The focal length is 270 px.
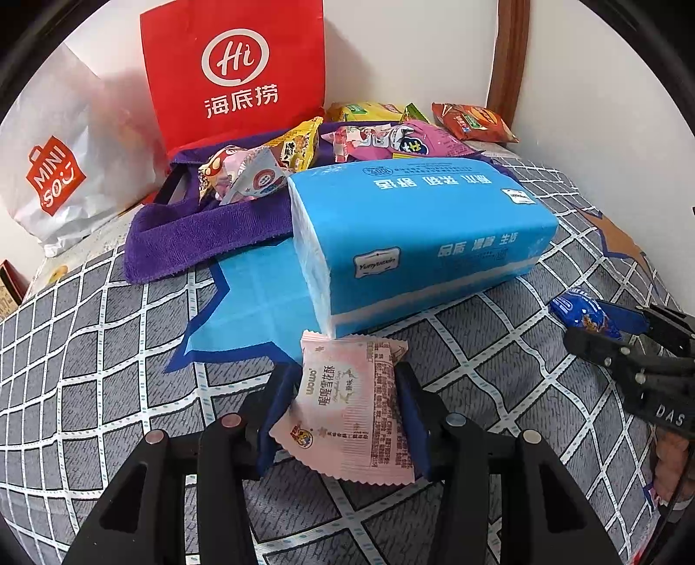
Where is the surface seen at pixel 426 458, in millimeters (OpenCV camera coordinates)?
(24, 44, 63)

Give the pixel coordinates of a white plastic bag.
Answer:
[57, 170]

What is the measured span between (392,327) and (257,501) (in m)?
0.108

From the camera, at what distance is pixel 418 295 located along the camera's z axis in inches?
5.07

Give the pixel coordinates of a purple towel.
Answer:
(196, 239)

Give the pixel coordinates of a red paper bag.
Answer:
(235, 70)

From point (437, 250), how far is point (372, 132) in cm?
23.8

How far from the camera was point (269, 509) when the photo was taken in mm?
81

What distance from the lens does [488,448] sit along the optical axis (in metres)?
0.063

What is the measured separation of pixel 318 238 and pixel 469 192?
89 millimetres

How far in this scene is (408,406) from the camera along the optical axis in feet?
0.291

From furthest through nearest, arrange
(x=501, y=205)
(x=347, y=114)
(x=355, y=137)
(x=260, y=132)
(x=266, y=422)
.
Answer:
1. (x=347, y=114)
2. (x=260, y=132)
3. (x=355, y=137)
4. (x=501, y=205)
5. (x=266, y=422)

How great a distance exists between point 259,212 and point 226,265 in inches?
1.72

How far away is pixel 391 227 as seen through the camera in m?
0.105

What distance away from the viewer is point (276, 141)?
23.8 centimetres

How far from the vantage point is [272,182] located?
14.0cm

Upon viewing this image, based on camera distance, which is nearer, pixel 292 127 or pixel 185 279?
pixel 185 279

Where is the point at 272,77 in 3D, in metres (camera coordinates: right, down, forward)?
(-0.087, -0.280, 0.238)

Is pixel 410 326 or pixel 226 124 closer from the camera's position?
pixel 410 326

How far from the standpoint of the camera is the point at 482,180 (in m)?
0.134

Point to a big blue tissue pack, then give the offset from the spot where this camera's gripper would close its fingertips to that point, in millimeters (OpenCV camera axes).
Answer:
(417, 235), offset (31, -62, -27)

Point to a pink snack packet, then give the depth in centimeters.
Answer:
[348, 404], 9.7 centimeters
